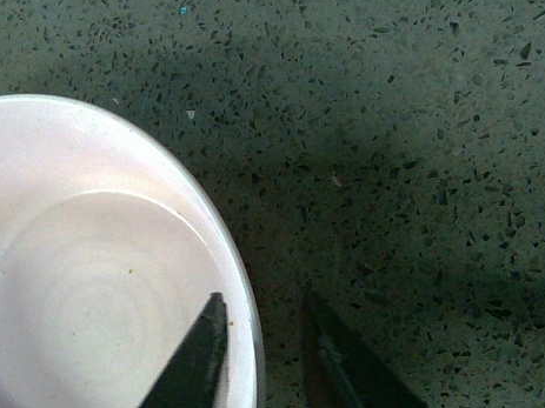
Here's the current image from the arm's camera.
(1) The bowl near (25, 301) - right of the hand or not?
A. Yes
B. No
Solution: B. No
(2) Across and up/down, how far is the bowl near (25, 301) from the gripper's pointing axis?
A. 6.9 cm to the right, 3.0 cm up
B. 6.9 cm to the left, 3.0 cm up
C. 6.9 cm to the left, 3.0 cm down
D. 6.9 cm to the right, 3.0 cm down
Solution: C. 6.9 cm to the left, 3.0 cm down
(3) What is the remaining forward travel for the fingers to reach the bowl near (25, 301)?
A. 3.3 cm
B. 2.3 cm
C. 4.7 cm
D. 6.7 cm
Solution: A. 3.3 cm
